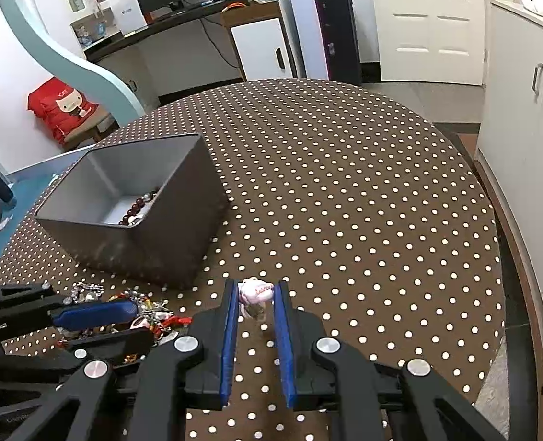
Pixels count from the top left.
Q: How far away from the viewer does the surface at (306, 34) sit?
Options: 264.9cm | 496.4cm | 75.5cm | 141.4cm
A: 141.4cm
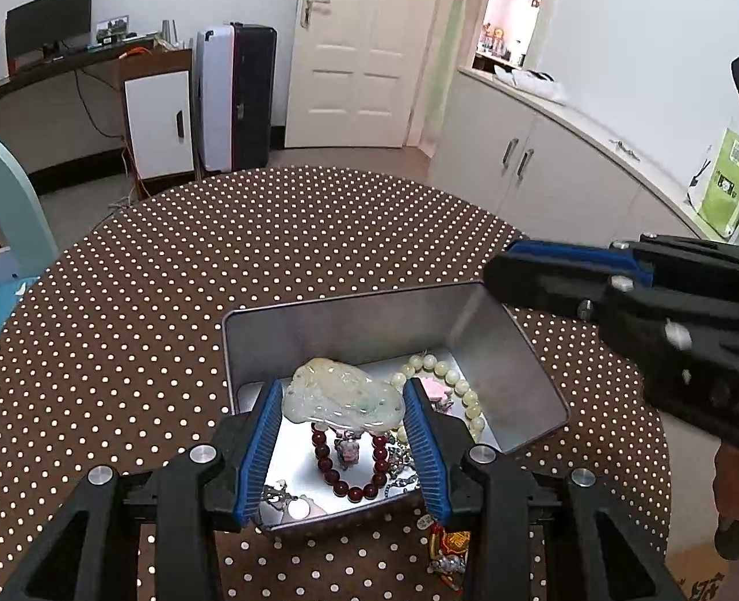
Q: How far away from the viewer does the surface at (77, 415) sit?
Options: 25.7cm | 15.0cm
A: 15.0cm
